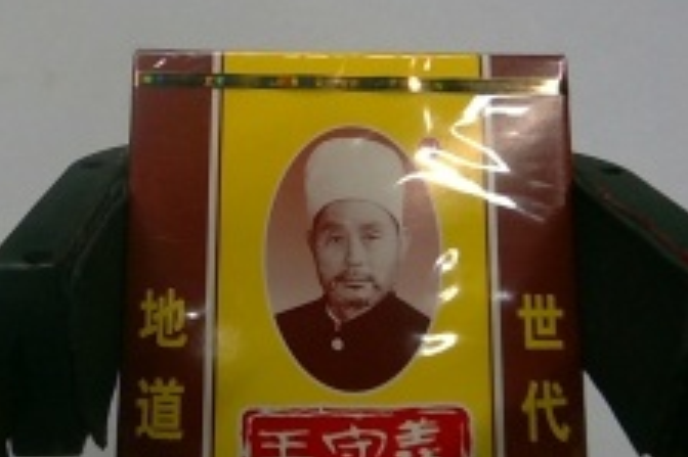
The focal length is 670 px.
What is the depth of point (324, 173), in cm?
8.7
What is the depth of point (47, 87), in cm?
24.2
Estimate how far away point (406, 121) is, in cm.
8.8
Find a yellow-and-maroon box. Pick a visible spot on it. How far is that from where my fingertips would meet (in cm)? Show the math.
Where the fingertips would meet: pixel (333, 201), depth: about 11.4 cm
Yellow-and-maroon box: pixel (354, 381), depth: about 8.3 cm
Forward = object depth - fingertip depth = 8.3 - 11.4 = -3.1 cm
Right of the fingertips: about 0.0 cm
Down from the fingertips: about 2.0 cm
Straight-line distance = sqrt(forward^2 + right^2 + down^2) = sqrt((-3.1)^2 + 0.0^2 + 2.0^2) = 3.7 cm
